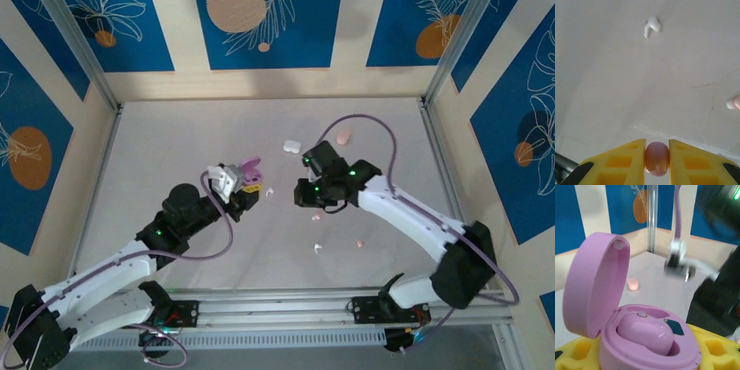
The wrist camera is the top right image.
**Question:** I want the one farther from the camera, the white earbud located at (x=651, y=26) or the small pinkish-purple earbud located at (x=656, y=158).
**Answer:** the white earbud

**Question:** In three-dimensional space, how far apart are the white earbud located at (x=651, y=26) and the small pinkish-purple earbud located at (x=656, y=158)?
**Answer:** approx. 201 millimetres

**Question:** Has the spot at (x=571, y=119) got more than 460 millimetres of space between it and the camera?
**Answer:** no

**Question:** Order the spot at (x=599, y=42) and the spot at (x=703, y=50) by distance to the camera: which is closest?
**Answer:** the spot at (x=703, y=50)

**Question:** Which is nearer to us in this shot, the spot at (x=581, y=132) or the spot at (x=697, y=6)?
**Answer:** the spot at (x=697, y=6)

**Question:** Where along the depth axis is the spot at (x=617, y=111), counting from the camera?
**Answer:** approx. 287 millimetres

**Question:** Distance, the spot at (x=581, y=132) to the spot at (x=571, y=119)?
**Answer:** approx. 37 millimetres

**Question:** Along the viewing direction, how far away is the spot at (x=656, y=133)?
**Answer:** approx. 257 millimetres

